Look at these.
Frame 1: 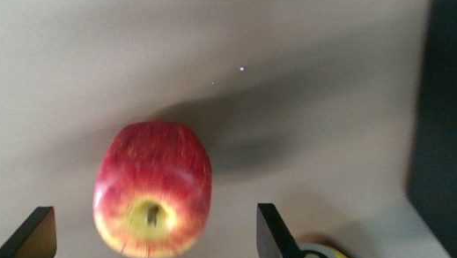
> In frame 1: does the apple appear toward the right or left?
left
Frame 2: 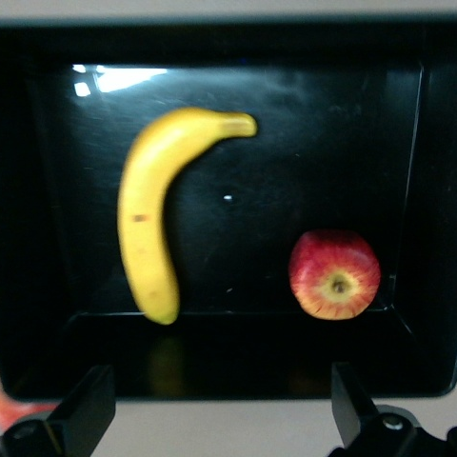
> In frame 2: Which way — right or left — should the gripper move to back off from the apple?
left
